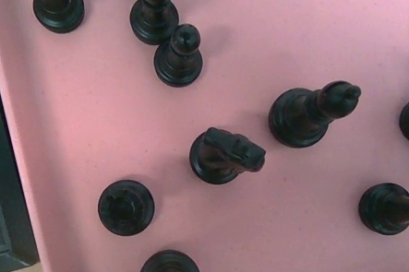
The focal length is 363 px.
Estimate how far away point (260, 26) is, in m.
0.12
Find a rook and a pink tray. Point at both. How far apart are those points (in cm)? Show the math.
Rook: at (126, 208), depth ≈ 10.9 cm
Pink tray: at (293, 233), depth ≈ 12.1 cm
Offset across the image ≈ 5.5 cm
Depth offset = 12.1 − 10.9 = 1.2 cm
Total distance = √(offset across the image² + depth offset²) = √(5.5² + 1.2²) = 5.6 cm
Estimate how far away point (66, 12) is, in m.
0.11
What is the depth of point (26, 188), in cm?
10.3
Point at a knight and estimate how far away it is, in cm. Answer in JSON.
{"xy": [222, 155], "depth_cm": 9.7}
